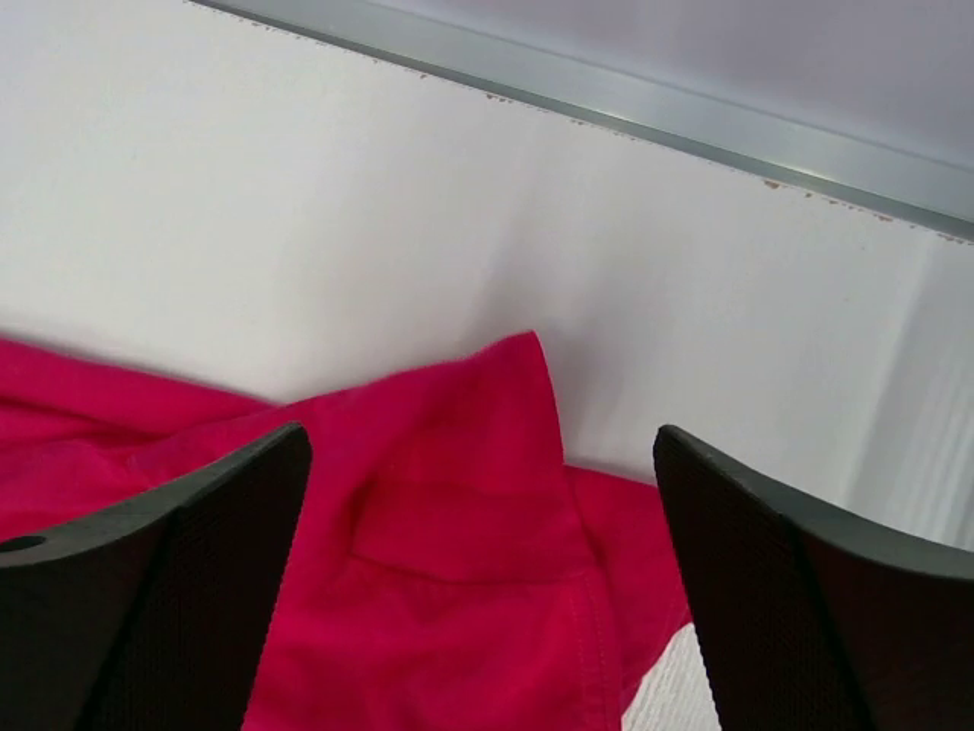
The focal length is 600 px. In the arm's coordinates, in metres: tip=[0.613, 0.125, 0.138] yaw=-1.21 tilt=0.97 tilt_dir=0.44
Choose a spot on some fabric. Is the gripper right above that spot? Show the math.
Fabric: at (478, 585)
Spot straight below the gripper: (513, 429)
Error right in the image ≈ -0.016 m
Error up in the image ≈ -0.068 m
Image right, in the arm's axes = (cos(yaw), sin(yaw)) = (cos(-1.21), sin(-1.21)) = (0.353, -0.936)
Image up, in the arm's axes = (-sin(yaw), cos(yaw)) = (0.936, 0.353)
Move = error right × image right + error up × image up = -0.016 × (0.353, -0.936) + (-0.068) × (0.936, 0.353) = (-0.069, -0.009) m
New position = tip + move = (0.613, 0.125) + (-0.069, -0.009) = (0.544, 0.116) m
Distance to move = √((-0.069)² + (-0.009)²) = 0.070 m
Lined up (within 0.02 m)? 0.070 ≥ 0.02, so no
